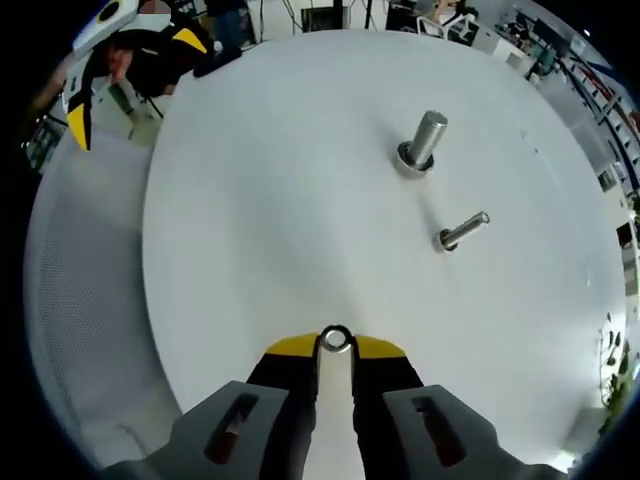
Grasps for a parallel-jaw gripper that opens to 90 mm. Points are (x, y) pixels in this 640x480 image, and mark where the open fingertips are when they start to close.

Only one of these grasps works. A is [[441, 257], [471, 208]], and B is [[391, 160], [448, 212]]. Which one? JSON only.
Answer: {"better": "A", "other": "misses"}

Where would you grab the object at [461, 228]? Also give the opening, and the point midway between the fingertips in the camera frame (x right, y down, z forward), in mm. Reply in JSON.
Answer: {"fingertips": [[432, 207], [485, 257]], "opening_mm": 55, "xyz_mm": [94, -8, 128]}

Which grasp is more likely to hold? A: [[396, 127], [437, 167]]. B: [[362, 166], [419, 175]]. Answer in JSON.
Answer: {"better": "A", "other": "misses"}

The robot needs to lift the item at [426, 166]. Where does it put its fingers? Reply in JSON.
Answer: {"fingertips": [[401, 130], [446, 155]]}

